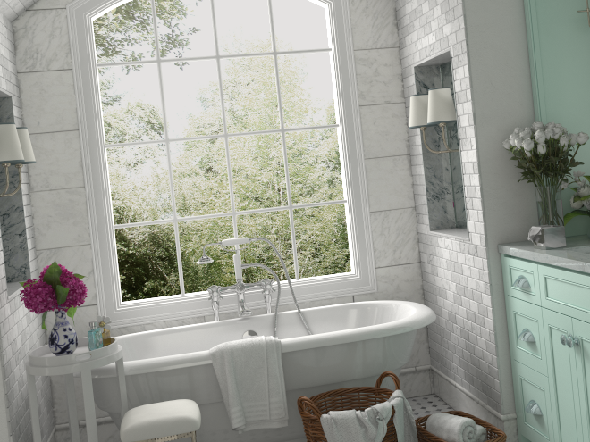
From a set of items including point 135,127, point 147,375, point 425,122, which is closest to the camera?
point 147,375

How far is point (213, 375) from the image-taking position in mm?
4247

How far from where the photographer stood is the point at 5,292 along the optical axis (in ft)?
13.5

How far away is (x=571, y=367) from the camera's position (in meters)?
3.62

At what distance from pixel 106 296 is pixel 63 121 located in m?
1.14

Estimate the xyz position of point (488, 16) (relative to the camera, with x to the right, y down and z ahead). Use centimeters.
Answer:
(105, -112, 421)

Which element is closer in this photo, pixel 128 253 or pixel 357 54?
pixel 357 54

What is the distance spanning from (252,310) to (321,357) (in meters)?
1.08

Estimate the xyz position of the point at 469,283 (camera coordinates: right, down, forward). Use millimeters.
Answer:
(1018, 365, 4585)

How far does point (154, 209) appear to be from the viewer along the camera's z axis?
10.2 metres

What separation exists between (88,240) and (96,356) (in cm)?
144

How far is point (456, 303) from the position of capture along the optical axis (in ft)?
15.9

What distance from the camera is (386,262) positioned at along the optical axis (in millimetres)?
5444

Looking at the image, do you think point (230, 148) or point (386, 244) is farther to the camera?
point (230, 148)

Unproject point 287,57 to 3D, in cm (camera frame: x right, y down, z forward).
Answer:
(-10, -216, 1036)

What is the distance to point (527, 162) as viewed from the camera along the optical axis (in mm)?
4016

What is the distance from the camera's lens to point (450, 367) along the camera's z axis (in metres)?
5.13

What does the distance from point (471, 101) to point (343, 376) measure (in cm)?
166

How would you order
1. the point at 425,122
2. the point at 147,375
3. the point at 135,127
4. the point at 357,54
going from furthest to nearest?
the point at 135,127 > the point at 357,54 > the point at 425,122 > the point at 147,375

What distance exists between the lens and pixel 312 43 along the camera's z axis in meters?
10.4

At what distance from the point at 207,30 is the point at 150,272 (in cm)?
319

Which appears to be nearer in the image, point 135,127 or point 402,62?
point 402,62

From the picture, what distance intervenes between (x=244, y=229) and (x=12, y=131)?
6.27 meters
